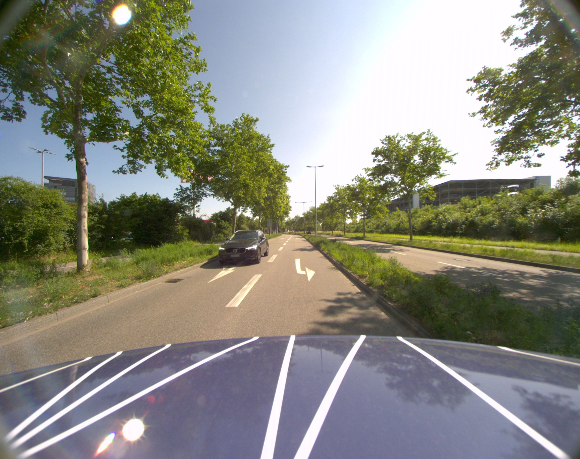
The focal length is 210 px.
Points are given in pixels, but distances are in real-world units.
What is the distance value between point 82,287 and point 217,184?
525 inches

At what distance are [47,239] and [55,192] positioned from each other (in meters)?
2.40

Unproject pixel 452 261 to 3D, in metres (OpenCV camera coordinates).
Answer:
(8.64, 1.68, 10.86)

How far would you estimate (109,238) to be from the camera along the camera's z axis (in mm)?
15334

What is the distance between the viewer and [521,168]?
379 inches

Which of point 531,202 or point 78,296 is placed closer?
point 78,296

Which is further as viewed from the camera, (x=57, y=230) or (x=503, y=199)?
(x=503, y=199)

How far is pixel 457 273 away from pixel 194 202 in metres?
20.4

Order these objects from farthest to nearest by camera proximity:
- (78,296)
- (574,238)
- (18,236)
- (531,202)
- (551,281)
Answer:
(531,202), (574,238), (18,236), (551,281), (78,296)

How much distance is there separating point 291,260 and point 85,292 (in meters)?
8.33

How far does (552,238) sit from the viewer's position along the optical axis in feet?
57.6

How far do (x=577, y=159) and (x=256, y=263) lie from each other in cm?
1424

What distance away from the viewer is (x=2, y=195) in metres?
9.61

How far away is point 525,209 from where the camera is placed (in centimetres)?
2287

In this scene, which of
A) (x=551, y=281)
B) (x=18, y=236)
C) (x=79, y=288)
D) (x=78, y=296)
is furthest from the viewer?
(x=18, y=236)

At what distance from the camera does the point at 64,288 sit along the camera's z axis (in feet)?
16.8

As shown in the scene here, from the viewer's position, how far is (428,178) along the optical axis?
19504mm

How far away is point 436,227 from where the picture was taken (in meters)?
33.7

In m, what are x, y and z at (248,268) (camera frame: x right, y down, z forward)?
(-1.85, 1.78, 9.37)

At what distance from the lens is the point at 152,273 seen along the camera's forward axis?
6573mm

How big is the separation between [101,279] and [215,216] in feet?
123

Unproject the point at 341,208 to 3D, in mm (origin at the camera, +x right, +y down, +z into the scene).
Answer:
(12212, -4864, 49115)
